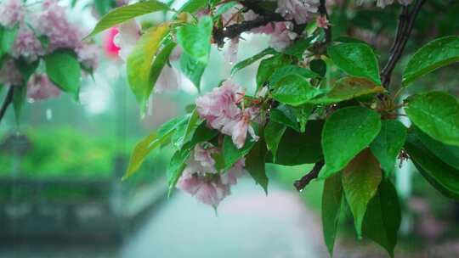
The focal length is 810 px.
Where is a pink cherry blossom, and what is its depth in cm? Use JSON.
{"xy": [208, 176], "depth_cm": 82.1}
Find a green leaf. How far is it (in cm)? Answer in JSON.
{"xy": [360, 185], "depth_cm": 66.5}
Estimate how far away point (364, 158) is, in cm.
67.5
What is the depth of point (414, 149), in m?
0.683
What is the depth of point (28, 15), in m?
1.108
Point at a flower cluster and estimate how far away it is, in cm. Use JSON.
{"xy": [228, 112], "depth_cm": 72.8}
